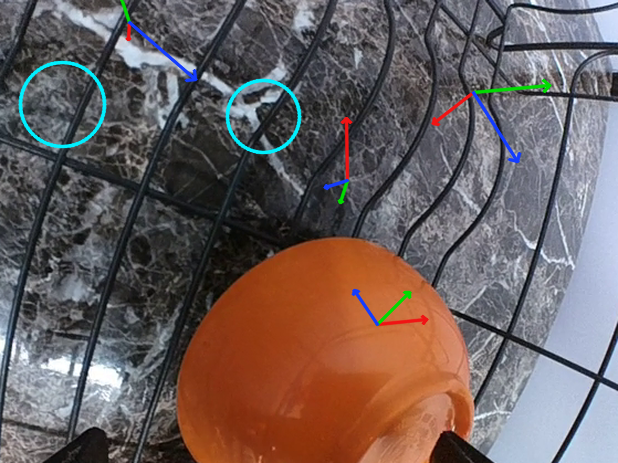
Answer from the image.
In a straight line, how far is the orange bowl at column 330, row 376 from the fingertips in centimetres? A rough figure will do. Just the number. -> 3
